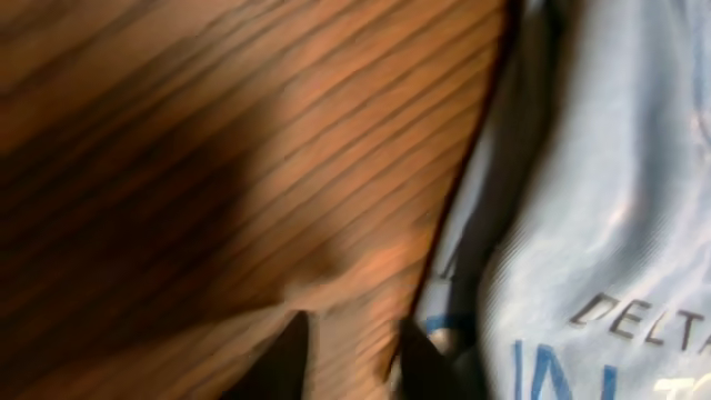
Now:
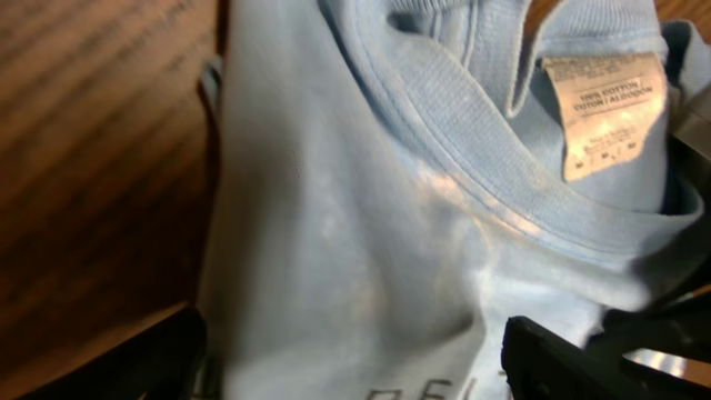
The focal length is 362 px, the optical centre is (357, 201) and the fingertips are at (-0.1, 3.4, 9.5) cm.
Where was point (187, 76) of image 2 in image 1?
out of view
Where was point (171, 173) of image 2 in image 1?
[464, 77]
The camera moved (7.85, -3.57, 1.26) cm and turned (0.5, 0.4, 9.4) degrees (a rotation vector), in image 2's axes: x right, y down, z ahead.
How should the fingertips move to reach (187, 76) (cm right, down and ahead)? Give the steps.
In image 1: out of view, so can't triangulate
Depth ≈ 9.6 cm
Right of the camera = (x − centre x) × depth ÷ focal length = (187 − 357) × 9.6 ÷ 362 = -4.5 cm
Down from the camera = (y − centre y) × depth ÷ focal length = (76 − 201) × 9.6 ÷ 362 = -3.3 cm
Offset = (right, down, depth) − fingertips = (-4.5, -3.3, 9.6) − (-0.1, 3.4, 9.5) = (-4.4, -6.7, 0.1) cm
Would closing now pinch that exact spot? no
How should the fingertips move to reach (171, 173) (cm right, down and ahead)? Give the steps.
In image 1: (464, 77)
Lens distortion: small
Corrected for the turn = (464, 77) rotated by (-0.5, -0.4, -9.4) degrees = (440, 65)
Disparity in x = 440 − 171 = 269 px
Pixels from centre = 440 − 357 = 83 px
Depth = (focal length × move right − pixels from centre × move ahead) ÷ disparity = (362 × 7.85 − 83 × 1.26) ÷ 269 = (2841.7 − 104.58) ÷ 269 = 2737.12 ÷ 269 = 10.2 cm
Right of the camera = (x − centre x) × depth ÷ focal length = (171 − 357) × 10.2 ÷ 362 = -5.2 cm
Down from the camera = (y − centre y) × depth ÷ focal length = (173 − 201) × 10.2 ÷ 362 = -0.8 cm
Offset = (right, down, depth) − fingertips = (-5.2, -0.8, 10.2) − (-0.1, 3.4, 9.5) = (-5.1, -4.2, 0.7) cm
Would closing now pinch that exact spot? no
